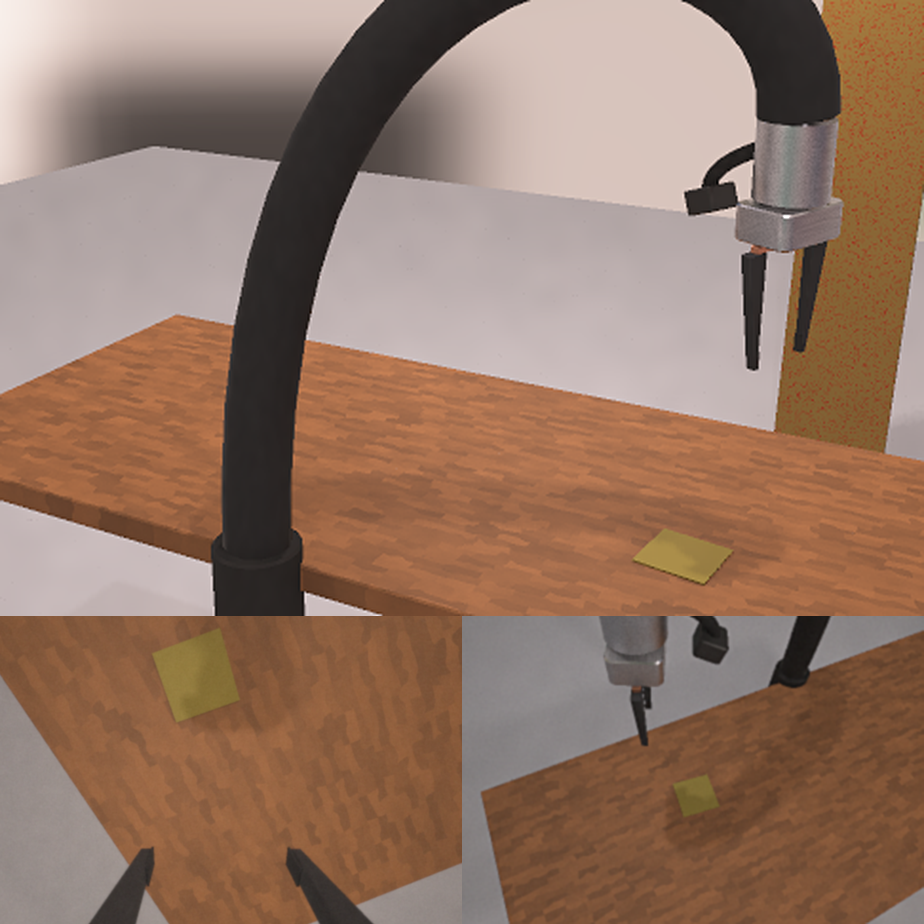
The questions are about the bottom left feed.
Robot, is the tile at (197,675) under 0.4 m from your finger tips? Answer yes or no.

Yes.

